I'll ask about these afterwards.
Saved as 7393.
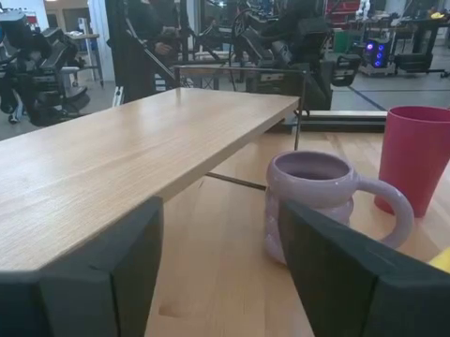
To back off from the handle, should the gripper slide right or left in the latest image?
Left
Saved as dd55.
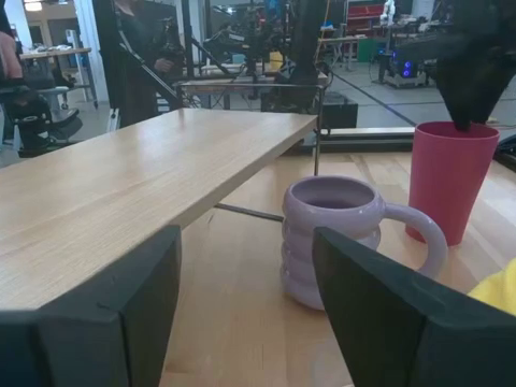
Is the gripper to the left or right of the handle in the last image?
Left
